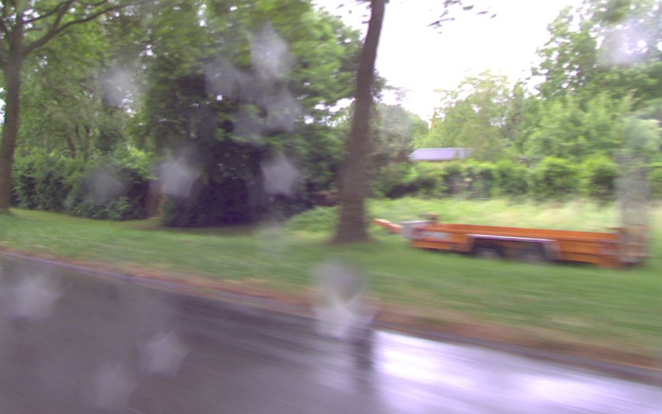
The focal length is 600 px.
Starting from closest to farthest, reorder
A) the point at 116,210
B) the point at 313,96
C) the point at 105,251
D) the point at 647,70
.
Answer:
the point at 105,251, the point at 313,96, the point at 116,210, the point at 647,70

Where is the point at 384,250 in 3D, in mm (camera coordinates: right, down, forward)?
(746, 593, 8718)

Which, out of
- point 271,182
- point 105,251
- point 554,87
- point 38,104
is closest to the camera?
point 105,251

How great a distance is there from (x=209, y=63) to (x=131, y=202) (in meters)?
11.1

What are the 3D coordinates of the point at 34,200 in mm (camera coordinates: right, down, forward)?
(-19458, -373, 38083)

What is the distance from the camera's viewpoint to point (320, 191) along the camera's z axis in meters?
29.1

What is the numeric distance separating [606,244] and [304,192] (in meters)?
16.6

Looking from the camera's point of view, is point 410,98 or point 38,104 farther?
point 38,104

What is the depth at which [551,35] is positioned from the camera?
4869 centimetres

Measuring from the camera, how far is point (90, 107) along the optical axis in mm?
32292

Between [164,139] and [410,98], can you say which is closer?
[164,139]

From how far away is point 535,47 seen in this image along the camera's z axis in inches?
2023

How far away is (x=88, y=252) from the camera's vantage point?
930 cm

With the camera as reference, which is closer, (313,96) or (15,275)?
(15,275)

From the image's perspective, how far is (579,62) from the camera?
4767 cm

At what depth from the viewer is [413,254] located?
8.85m

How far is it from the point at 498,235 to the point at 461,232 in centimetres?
103

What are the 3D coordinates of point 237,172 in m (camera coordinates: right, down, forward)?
(-3.34, -1.20, 21.01)

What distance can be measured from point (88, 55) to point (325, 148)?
12.7 m

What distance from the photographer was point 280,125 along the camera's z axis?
2331 cm

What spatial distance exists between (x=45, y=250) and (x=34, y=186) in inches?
1262

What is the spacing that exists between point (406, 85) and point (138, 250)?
19808mm

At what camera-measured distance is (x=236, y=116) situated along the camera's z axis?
22.2m
